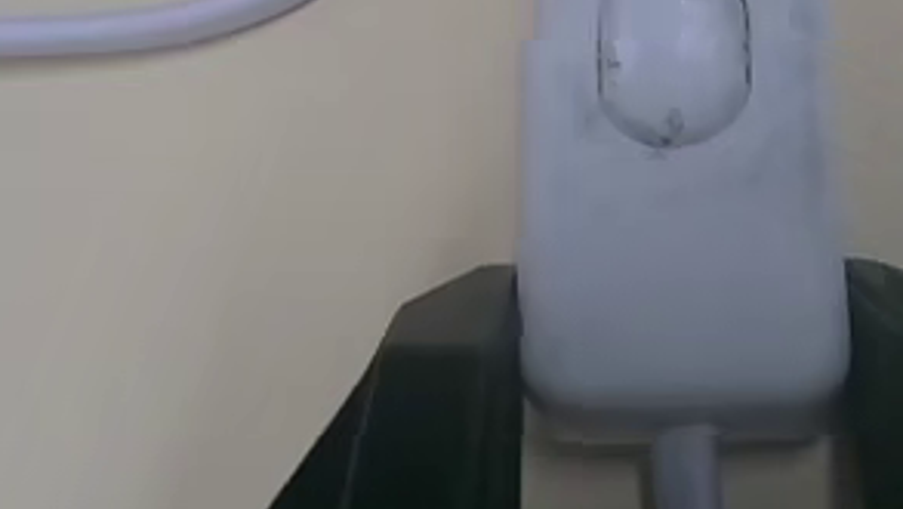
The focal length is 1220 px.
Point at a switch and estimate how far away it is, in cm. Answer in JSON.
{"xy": [685, 112], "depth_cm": 10.0}
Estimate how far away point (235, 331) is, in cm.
11.1
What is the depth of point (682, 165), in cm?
9.8
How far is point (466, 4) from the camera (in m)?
0.119
